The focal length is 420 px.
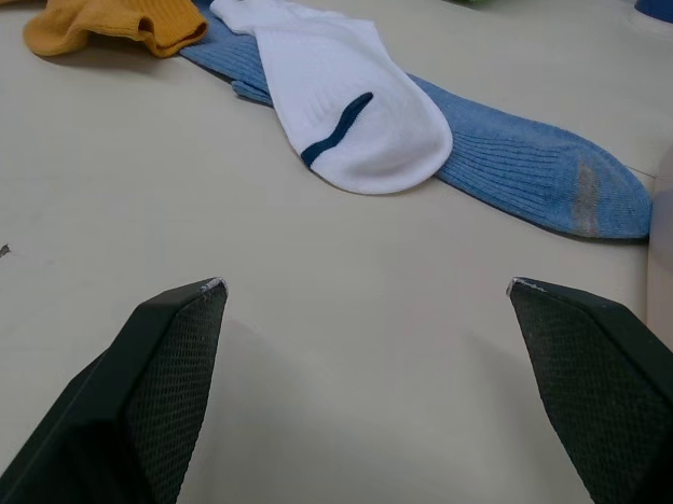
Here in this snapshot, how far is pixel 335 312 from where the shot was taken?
0.131m

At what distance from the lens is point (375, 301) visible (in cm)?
13.7

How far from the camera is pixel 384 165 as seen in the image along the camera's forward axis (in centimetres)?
17.7

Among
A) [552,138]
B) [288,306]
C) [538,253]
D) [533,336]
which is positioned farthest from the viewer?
[552,138]

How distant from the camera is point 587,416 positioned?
7.4 centimetres

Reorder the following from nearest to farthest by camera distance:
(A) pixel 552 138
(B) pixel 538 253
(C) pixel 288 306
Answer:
(C) pixel 288 306 → (B) pixel 538 253 → (A) pixel 552 138

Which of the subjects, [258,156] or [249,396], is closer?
[249,396]

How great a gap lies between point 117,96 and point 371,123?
122 mm

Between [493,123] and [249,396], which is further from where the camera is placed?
[493,123]

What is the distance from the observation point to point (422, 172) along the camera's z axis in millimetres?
180

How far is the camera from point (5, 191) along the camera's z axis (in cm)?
14.6

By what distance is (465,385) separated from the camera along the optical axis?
119 mm

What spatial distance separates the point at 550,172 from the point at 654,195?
0.156ft

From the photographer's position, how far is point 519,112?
241mm

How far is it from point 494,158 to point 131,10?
0.194 m

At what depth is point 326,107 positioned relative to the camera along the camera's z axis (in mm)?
186

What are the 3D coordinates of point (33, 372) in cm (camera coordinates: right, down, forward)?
(-7.5, 3.0, 10.3)

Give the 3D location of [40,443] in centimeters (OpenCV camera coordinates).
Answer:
(-3.8, 2.5, 5.4)

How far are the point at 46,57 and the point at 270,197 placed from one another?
0.507ft

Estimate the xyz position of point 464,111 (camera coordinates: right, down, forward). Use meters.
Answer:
(0.065, -0.072, 0.214)

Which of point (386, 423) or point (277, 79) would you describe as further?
point (277, 79)

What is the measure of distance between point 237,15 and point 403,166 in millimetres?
166

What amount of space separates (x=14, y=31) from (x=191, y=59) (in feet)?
0.312
